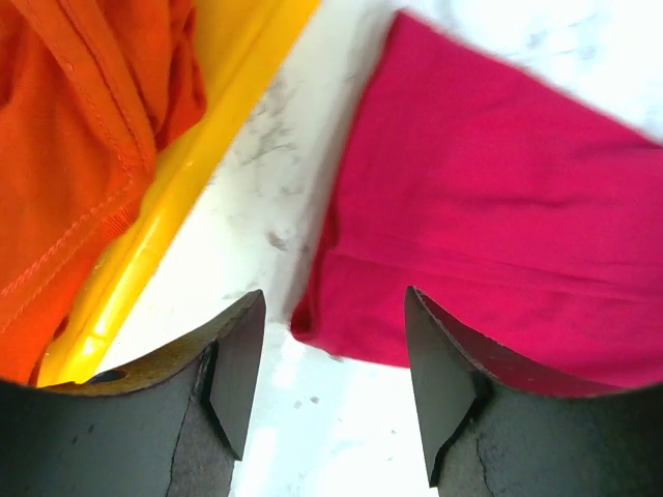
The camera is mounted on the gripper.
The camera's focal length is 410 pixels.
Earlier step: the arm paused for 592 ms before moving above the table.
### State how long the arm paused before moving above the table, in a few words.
592 ms

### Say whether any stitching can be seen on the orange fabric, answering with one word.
Yes

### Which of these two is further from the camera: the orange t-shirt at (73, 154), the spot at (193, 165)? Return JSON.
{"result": "spot at (193, 165)"}

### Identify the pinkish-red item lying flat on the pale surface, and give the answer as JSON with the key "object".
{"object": "folded cloth"}

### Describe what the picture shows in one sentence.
Two dark gripper fingers reach over a pale marbled surface where a folded pinkish-red cloth lies, with orange fabric and a yellow edge at the left.

